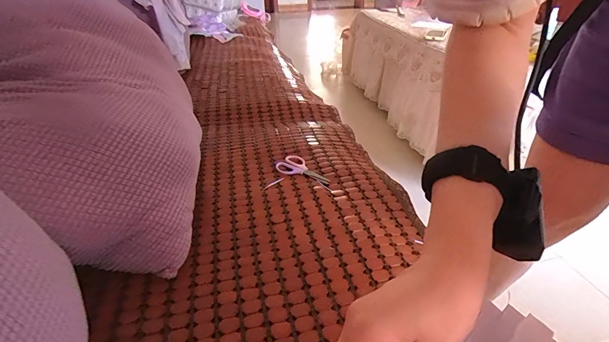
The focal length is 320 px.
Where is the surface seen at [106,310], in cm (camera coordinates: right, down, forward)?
(-23.9, 16.9, 38.8)

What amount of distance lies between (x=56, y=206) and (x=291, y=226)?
11.80 inches

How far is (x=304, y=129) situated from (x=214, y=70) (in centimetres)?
53.2

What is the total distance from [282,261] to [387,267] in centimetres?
14.6

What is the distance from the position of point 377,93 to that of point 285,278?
1436 millimetres

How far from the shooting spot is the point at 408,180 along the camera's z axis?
2.07m

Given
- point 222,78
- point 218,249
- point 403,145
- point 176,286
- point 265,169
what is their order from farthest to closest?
point 403,145
point 222,78
point 265,169
point 218,249
point 176,286

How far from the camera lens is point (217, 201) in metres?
0.56

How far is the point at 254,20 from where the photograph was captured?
5.914 ft

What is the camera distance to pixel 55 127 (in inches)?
15.07

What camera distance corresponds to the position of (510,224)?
9.27 inches

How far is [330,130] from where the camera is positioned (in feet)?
2.60

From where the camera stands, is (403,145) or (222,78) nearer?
(222,78)

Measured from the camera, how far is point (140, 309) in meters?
0.39

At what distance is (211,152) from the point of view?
2.296ft

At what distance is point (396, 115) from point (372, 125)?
80.5cm

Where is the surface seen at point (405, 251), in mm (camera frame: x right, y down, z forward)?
(146, 117, 466)

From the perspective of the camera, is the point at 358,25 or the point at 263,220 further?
the point at 358,25

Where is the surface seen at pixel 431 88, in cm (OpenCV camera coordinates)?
(47.9, -31.2, 121.1)

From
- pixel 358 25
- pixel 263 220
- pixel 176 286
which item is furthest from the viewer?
pixel 358 25

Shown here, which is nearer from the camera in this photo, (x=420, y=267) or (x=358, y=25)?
(x=420, y=267)

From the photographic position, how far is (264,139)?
74.3cm

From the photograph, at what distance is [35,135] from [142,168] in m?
0.12
